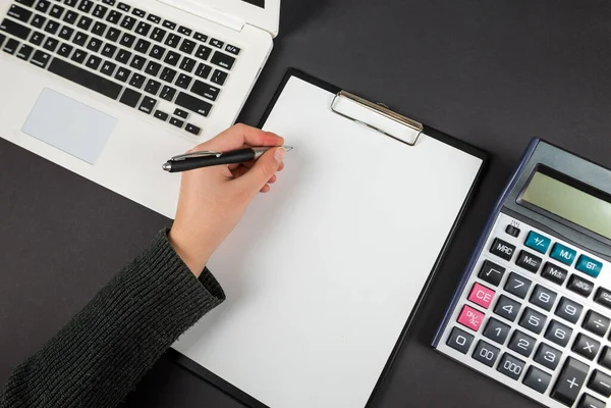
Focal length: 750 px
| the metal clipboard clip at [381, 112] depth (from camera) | 33.0 inches |
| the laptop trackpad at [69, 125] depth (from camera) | 34.0 inches |
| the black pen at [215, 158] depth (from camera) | 29.6 inches |
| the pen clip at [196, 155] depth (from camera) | 29.5 inches |
